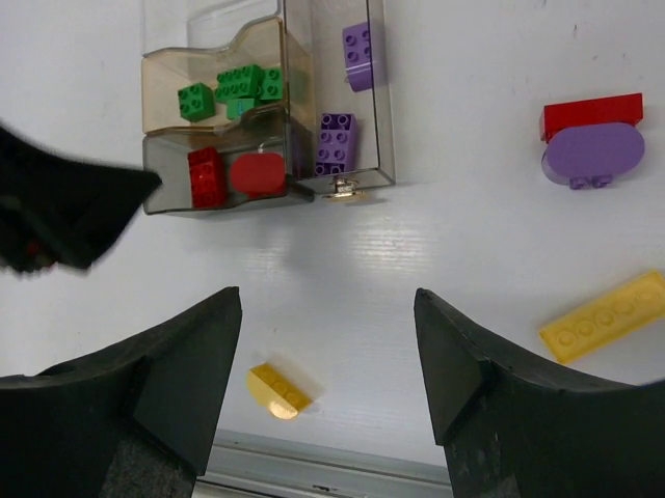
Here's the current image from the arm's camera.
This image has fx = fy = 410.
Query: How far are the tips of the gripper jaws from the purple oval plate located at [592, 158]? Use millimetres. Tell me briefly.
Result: approx 254 mm
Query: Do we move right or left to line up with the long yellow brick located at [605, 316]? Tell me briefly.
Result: Right, I think.
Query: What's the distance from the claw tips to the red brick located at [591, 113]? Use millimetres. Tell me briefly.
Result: Around 269 mm to the red brick located at [591, 113].
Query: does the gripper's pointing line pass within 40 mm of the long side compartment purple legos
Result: no
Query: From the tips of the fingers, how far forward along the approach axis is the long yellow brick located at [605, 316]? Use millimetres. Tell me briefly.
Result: 78 mm along the approach axis.
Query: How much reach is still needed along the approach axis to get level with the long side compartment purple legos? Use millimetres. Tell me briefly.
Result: Something like 238 mm.
